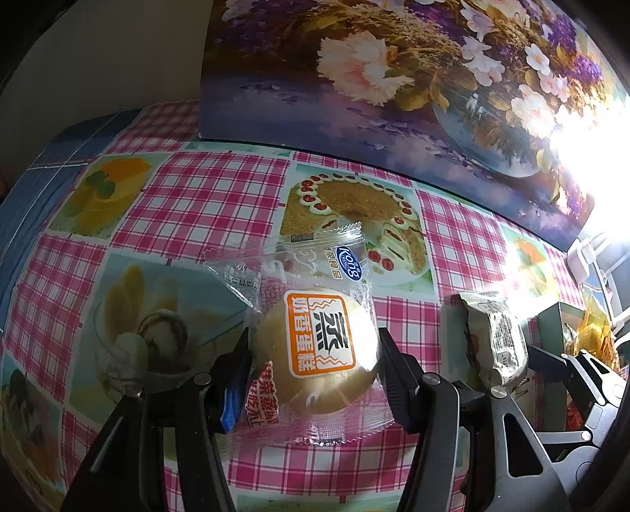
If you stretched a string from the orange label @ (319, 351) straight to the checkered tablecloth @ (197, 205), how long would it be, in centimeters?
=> 14.5 centimeters.
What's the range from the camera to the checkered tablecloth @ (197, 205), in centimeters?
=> 16.4 centimeters.
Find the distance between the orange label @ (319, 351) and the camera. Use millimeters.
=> 81 millimeters.
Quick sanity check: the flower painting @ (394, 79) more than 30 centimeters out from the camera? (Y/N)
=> N.
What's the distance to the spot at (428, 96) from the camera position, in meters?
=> 0.164 meters.
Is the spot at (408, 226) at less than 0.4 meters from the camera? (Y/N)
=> Y.
